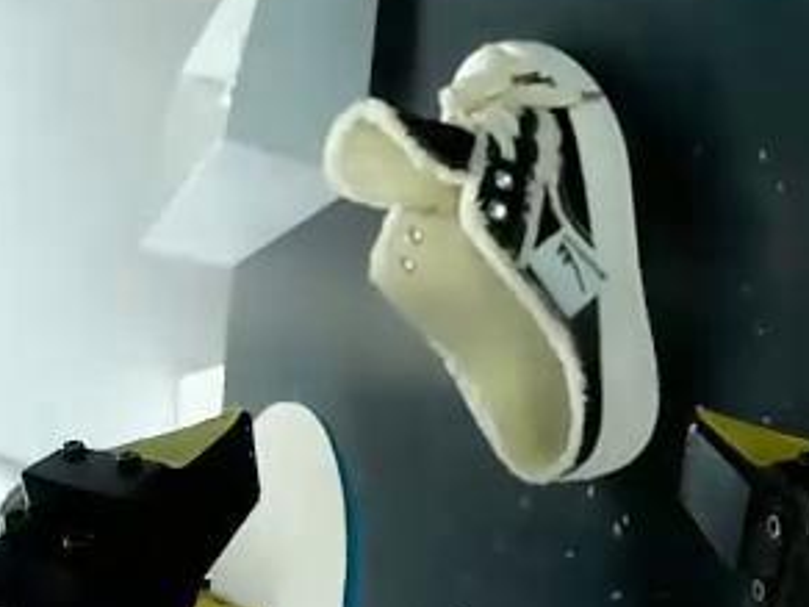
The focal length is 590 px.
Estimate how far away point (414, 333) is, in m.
0.43
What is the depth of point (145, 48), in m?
1.54
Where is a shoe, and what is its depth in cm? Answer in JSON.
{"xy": [513, 228], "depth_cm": 25.4}
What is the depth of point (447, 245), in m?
0.29
